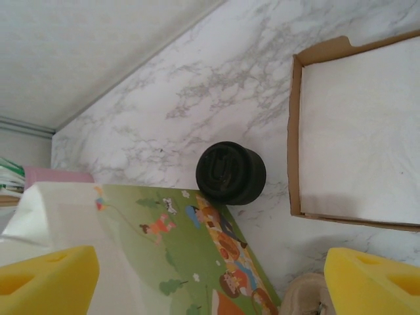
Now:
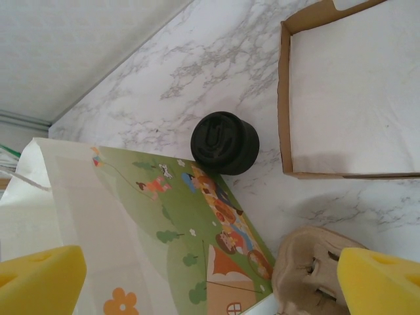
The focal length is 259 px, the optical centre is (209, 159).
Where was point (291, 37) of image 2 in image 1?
[302, 68]
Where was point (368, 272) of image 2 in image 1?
on the gripper
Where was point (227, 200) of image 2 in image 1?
[231, 232]
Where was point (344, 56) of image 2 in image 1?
[358, 94]
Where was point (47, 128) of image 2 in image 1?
[51, 136]
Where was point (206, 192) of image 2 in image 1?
[210, 226]
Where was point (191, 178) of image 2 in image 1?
[196, 210]
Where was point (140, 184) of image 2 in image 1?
[144, 227]
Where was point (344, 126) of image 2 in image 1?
[355, 168]
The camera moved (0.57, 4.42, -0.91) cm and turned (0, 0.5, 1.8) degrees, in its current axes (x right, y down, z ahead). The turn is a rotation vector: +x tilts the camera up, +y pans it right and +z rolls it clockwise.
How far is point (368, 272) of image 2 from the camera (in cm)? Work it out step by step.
Same point in image 1: it moves with the camera, so can't triangulate
Estimated depth ≈ 7.7 cm
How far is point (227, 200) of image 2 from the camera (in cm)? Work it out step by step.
Same point in image 1: (231, 232)
Lens distortion: small
Without the rotation = (231, 232) rotated by (0, -0.5, -1.8) degrees = (231, 231)
Disparity in y = 231 − 200 = 31 px
Pixels from centre = 231 − 159 = 72 px
Depth = (focal length × move down − pixels from centre × move ahead) / disparity = (259 × 4.42 − 72 × (-0.91)) / 31 = (1144.78 − (-65.52)) / 31 = 1210.3 / 31 = 39.0 cm
